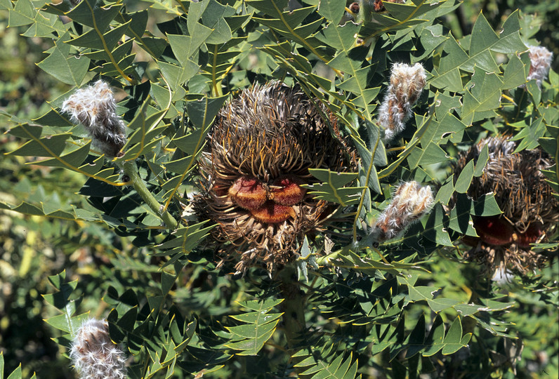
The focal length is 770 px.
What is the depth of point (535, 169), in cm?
47.2
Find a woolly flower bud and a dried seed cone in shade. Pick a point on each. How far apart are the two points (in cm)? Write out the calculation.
Woolly flower bud: at (400, 97), depth ~ 38.1 cm
Dried seed cone in shade: at (266, 175), depth ~ 40.9 cm
Difference across the image ~ 7.6 cm
Depth difference = 40.9 - 38.1 = 2.8 cm
Total distance = sqrt(difference across the image**2 + depth difference**2) = sqrt(7.6**2 + 2.8**2) = 8.1 cm
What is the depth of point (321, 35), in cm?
37.9
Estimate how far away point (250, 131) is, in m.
0.414
